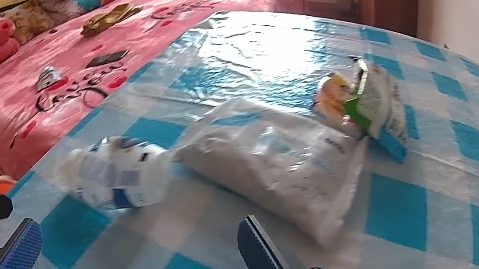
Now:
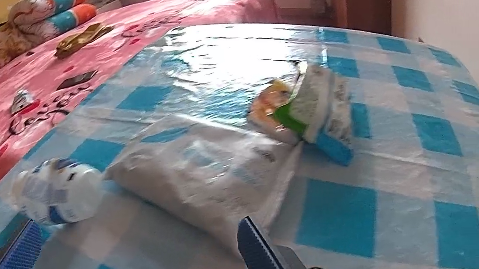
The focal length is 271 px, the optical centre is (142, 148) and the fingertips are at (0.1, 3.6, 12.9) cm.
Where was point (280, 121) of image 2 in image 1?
[347, 115]
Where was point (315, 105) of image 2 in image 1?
[379, 103]
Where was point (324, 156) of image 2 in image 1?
[384, 153]
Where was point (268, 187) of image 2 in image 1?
[340, 178]
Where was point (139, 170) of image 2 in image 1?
[216, 153]
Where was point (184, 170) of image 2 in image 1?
[265, 156]
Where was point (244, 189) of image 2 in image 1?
[323, 179]
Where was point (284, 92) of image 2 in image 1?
[343, 87]
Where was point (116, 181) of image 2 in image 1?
[186, 164]
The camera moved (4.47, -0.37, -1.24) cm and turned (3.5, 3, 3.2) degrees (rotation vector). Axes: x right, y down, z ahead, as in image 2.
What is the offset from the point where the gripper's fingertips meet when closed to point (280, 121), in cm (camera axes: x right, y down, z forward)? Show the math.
Match in image 1: (347, 115)
Lens distortion: too large to triangulate
Estimated depth ≈ 18.4 cm
Right of the camera ≈ 10.4 cm
Down from the camera ≈ -2.0 cm
From the fingertips = (right, down, depth) - fingertips = (10.4, -2.0, 18.4) - (0.1, 3.6, 12.9) = (10.3, -5.6, 5.5) cm
Would the fingertips close on that exact spot? no
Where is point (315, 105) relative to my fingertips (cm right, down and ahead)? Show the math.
Match in image 1: (379, 103)
Lens distortion: too large to triangulate
Estimated depth ≈ 17.2 cm
Right of the camera ≈ 13.1 cm
Down from the camera ≈ -3.3 cm
From the fingertips = (right, down, depth) - fingertips = (13.1, -3.3, 17.2) - (0.1, 3.6, 12.9) = (13.0, -6.9, 4.3) cm
Would the fingertips close on that exact spot? no
